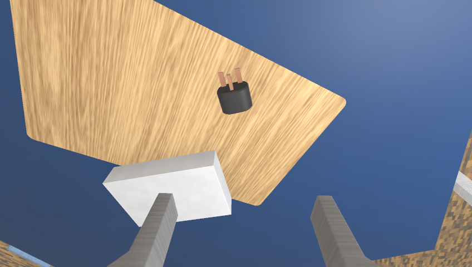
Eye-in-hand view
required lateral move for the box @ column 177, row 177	Left
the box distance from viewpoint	32 cm
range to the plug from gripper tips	16 cm
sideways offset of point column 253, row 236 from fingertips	3 cm to the right
